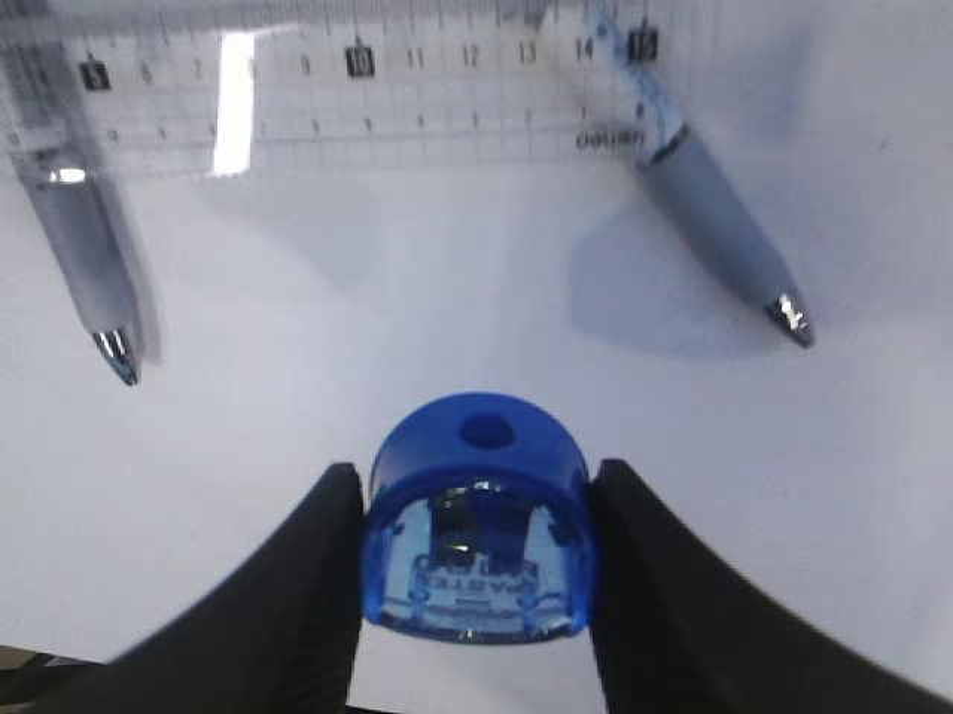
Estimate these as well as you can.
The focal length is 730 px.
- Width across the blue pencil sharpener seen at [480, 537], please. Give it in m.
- 0.032 m
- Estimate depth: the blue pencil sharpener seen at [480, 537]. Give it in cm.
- 10.5 cm
